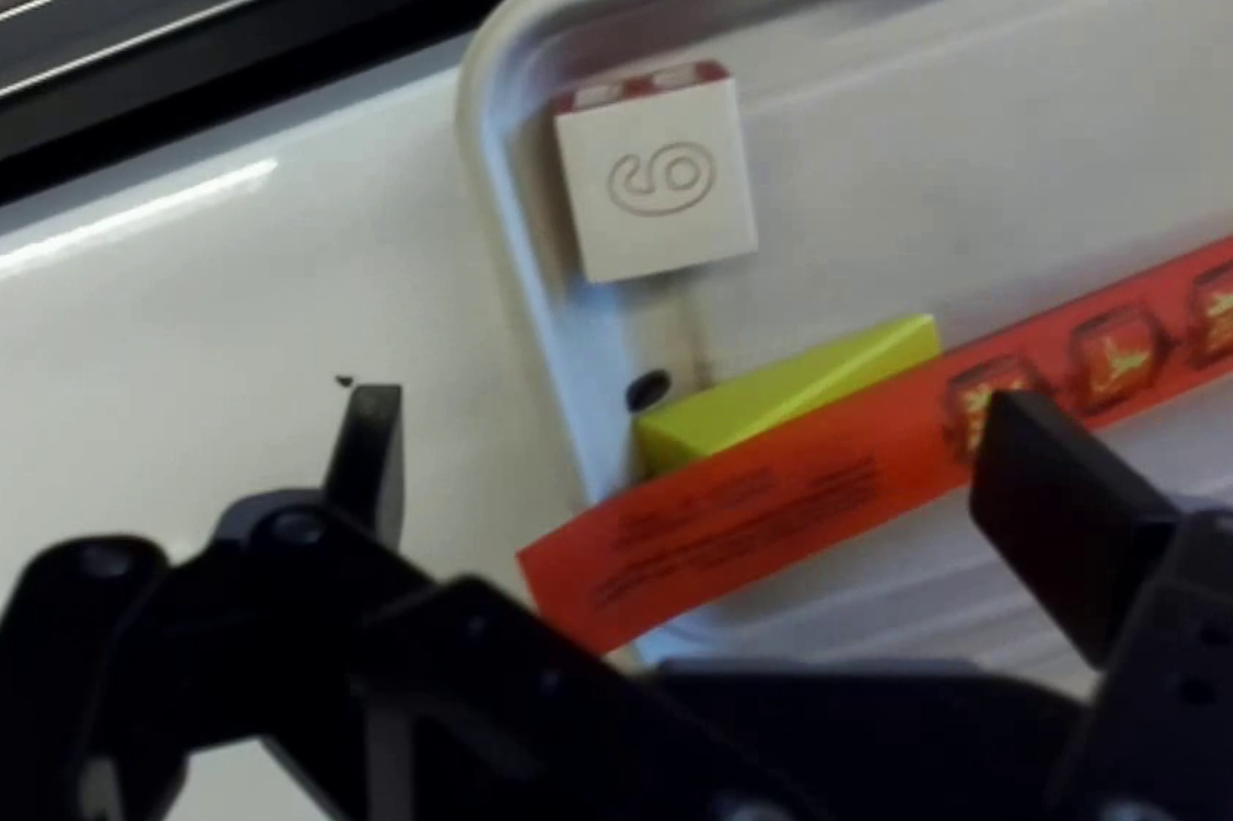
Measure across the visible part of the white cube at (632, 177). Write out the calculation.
Actual size ≈ 3.2 cm
Edge pixels: (566, 191), (744, 154)
Size in the image = √((744 − 566)² + (191 − 154)²) = 182 px
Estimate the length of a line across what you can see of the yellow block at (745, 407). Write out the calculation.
Actual size ≈ 6.6 cm
Edge pixels: (635, 448), (938, 337)
Size in the image = √((938 − 635)² + (448 − 337)²) = 323 px
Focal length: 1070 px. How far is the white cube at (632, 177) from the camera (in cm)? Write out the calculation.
Depth = focal length × actual size / size in the image = 1070 × 3.2 / 182 = 18.8 cm
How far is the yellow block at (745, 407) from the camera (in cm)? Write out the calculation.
Depth = focal length × actual size / size in the image = 1070 × 6.6 / 323 = 21.9 cm
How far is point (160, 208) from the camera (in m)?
0.227
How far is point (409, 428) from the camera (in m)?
0.249
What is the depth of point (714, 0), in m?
0.190
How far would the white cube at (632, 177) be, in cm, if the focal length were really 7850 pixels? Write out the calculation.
Depth = focal length × actual size / size in the image = 7850 × 3.2 / 182 = 138.0 cm
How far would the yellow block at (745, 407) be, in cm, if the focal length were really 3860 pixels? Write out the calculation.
Depth = focal length × actual size / size in the image = 3860 × 6.6 / 323 = 78.9 cm
